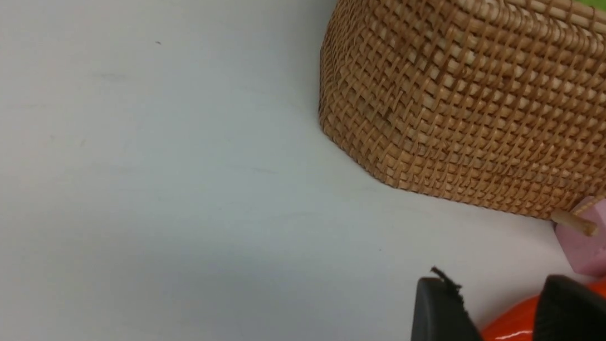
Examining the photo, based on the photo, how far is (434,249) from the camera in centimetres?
28.5

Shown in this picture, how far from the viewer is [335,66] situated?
1.067 feet

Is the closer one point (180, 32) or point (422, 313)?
point (422, 313)

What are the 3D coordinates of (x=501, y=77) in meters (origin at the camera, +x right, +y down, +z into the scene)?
(0.100, -0.047, 0.256)

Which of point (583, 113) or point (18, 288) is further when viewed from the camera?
point (583, 113)

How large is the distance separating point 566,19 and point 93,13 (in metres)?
0.291

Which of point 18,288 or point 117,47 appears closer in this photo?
point 18,288

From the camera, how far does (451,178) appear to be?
305 mm

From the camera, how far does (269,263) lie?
0.803ft

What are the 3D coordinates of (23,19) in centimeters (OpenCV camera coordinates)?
(-17.7, -9.5, 32.1)

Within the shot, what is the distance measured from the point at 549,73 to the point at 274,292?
0.174 m

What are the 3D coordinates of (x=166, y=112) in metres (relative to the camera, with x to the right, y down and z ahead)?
(-0.081, -0.035, 0.299)

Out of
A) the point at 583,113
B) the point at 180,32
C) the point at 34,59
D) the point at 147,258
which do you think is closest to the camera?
the point at 147,258

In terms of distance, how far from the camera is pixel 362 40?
29.1 centimetres

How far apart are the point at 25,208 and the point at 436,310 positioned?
19.9cm

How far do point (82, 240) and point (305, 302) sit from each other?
0.105 meters

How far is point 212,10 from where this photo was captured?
0.398 m

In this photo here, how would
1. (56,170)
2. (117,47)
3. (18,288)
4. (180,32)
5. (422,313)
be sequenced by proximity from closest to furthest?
(422,313)
(18,288)
(56,170)
(117,47)
(180,32)

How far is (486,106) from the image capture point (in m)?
0.268

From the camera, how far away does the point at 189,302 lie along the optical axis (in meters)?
0.217

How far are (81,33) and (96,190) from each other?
5.38 inches

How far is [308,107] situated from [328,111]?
0.026 meters

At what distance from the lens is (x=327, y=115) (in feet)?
1.068
